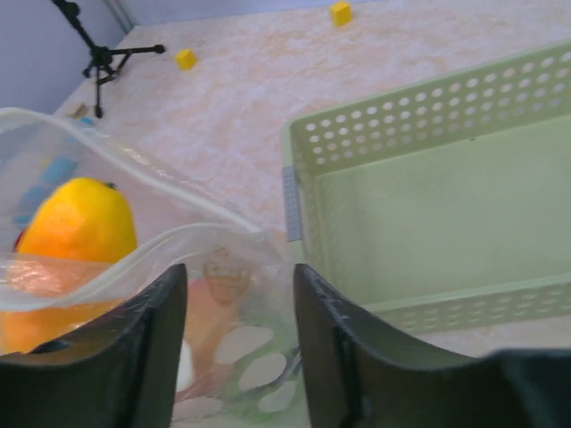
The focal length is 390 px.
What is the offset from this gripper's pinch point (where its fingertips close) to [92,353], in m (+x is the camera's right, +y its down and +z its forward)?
(-0.015, 0.002, -0.085)

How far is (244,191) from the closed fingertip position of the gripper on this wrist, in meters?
0.32

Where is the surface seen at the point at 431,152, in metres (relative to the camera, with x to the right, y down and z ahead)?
(0.152, -0.065, 0.419)

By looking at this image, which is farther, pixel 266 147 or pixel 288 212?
pixel 266 147

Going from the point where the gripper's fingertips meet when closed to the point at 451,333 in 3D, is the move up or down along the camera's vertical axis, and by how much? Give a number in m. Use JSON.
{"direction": "down", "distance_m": 0.072}

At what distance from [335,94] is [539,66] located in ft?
0.75

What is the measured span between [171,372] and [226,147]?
0.44 metres

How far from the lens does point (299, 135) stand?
0.40m

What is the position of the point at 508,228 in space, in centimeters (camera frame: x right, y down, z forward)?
(19.1, 1.3, 34.9)

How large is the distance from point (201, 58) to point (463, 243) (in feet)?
1.82

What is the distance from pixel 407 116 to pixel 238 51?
0.39m

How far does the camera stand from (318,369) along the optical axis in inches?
3.93

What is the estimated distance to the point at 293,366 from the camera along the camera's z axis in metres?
0.31

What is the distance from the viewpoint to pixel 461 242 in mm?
352

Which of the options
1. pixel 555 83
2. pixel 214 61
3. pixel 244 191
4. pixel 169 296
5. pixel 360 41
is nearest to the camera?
pixel 169 296

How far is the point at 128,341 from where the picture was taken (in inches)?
2.89

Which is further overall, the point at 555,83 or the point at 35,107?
the point at 35,107

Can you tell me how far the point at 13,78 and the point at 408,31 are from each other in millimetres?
727

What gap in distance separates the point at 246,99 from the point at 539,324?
446 millimetres

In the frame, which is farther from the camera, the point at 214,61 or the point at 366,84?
the point at 214,61

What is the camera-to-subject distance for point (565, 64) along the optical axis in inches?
14.06

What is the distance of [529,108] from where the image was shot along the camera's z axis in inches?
15.35

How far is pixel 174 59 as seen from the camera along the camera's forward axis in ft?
2.36

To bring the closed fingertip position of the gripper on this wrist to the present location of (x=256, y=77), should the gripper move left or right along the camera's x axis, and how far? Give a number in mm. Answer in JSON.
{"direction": "left", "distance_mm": 29}

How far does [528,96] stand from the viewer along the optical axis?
380 mm

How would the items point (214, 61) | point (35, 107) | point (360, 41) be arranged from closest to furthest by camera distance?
point (360, 41) < point (214, 61) < point (35, 107)

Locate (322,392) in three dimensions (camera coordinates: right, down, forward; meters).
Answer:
(0.009, 0.044, 0.095)
